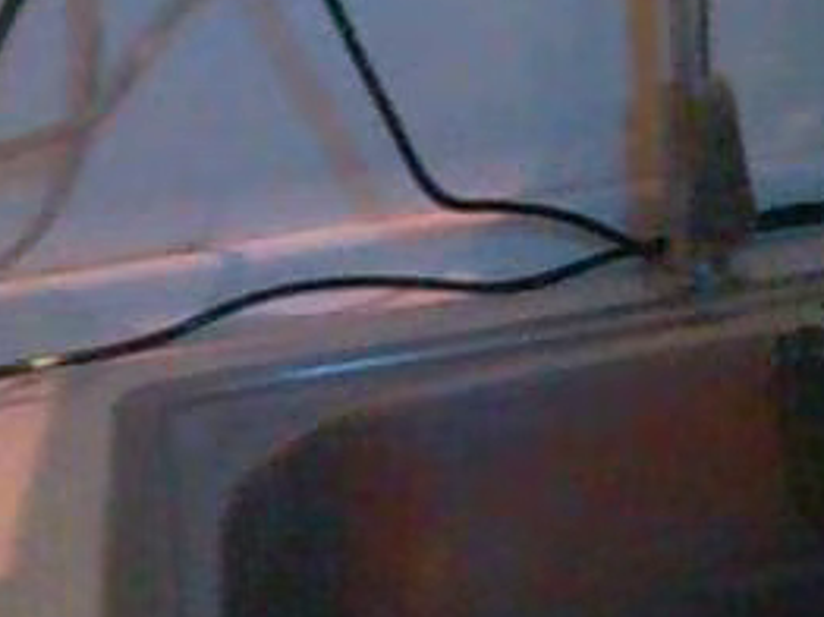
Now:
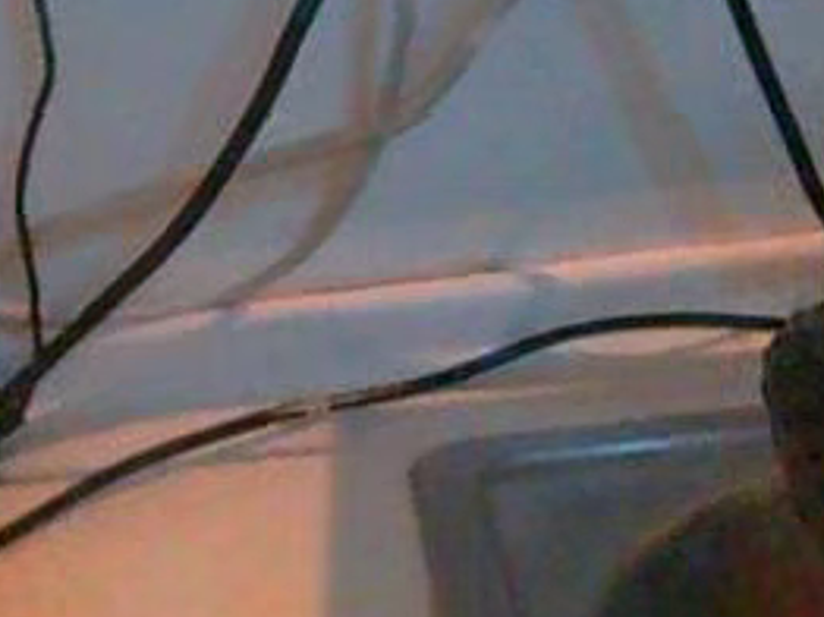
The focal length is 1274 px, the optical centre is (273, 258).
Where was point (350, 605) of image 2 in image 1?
[46, 499]
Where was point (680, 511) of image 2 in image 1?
[317, 420]
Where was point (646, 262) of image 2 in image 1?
[313, 238]
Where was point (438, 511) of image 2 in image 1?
[128, 432]
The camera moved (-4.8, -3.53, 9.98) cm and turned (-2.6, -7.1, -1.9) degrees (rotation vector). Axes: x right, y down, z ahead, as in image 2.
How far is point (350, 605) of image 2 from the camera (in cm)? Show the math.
Match in image 1: (46, 499)
Lens distortion: small
Without the rotation = (46, 499) rotated by (2.6, 7.1, 1.9) degrees = (201, 432)
Shift in y = 432 − 605 = -173 px
Pixels from centre = 432 − 258 = 174 px
Depth = (focal length × move down − pixels from centre × move ahead) / shift = (1274 × (-3.53) − 174 × 9.98) / (-173) = (-4497.22 − 1736.52) / (-173) = -6233.74 / (-173) = 36.0 cm
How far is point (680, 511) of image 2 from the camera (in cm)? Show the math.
Match in image 1: (317, 420)
Lens distortion: small
Without the rotation = (317, 420) rotated by (2.6, 7.1, 1.9) degrees = (471, 367)
Shift in x = 471 − 680 = -209 px
Pixels from centre = 471 − 273 = 198 px
Depth = (focal length × move right − pixels from centre × move ahead) / shift = (1274 × (-4.8) − 198 × 9.98) / (-209) = (-6115.2 − 1976.04) / (-209) = -8091.24 / (-209) = 38.7 cm
